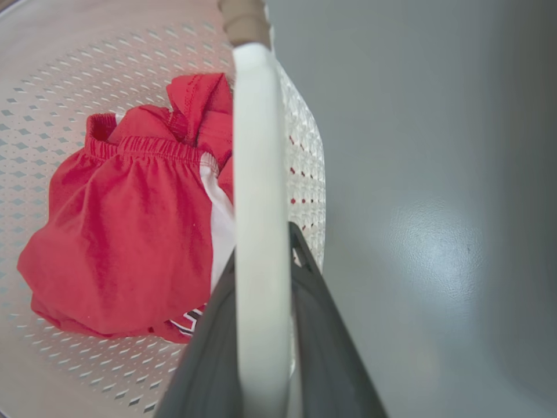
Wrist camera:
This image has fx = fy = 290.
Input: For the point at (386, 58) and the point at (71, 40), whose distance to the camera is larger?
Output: the point at (386, 58)
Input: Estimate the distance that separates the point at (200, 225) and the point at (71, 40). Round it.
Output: roughly 5 in
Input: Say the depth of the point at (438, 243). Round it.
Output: roughly 8 in
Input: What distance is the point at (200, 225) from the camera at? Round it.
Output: roughly 7 in
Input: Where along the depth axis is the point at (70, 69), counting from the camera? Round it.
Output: roughly 7 in
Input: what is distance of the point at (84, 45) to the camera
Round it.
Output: roughly 6 in
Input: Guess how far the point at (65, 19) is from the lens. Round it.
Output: roughly 5 in
